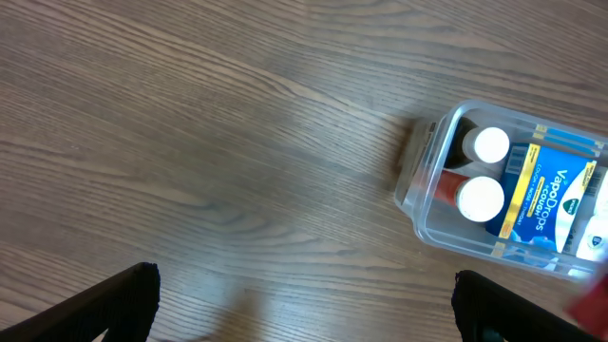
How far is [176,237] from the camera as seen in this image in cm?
36.0

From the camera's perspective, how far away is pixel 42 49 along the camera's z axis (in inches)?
12.74

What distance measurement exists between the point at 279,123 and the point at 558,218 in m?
0.332

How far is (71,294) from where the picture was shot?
0.362 metres

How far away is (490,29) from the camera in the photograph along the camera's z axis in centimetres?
35.0

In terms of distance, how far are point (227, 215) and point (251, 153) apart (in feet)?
0.255

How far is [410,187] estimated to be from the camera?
0.290m

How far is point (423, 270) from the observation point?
1.266ft

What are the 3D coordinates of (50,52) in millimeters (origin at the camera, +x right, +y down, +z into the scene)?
(-271, -127, 324)

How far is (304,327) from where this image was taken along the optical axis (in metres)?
0.386

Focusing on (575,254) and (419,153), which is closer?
(419,153)

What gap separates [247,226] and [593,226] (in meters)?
0.391

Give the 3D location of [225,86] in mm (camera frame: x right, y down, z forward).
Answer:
(-89, -94, 340)

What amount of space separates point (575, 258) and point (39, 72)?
0.626 metres

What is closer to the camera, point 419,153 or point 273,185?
point 419,153

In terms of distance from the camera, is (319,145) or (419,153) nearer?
(419,153)

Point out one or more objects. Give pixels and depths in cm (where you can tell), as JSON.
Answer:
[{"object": "table", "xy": [190, 142], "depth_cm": 34.6}, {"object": "container", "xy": [427, 223]}]

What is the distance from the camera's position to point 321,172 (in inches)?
14.19
